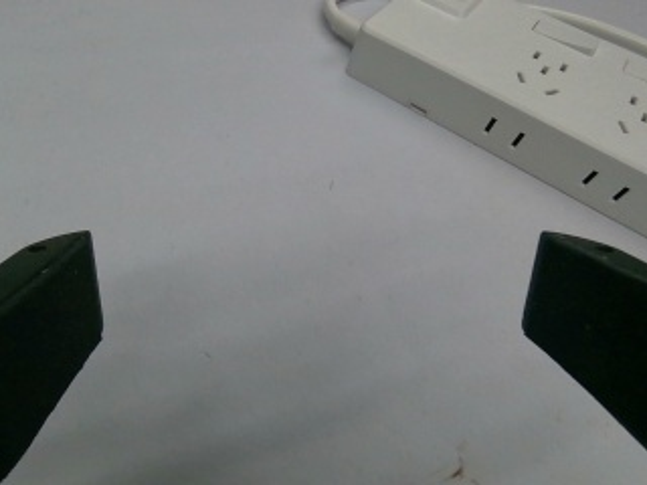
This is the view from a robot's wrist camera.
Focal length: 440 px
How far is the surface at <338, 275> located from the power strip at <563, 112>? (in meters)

About 0.12 m.

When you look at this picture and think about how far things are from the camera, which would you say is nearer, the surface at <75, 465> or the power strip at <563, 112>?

The surface at <75, 465>.

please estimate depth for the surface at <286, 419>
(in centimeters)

About 12 cm.

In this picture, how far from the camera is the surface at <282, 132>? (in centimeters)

About 18 cm.

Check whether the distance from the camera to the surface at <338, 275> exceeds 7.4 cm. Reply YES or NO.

YES.

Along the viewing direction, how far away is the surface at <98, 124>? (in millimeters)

About 166 mm.

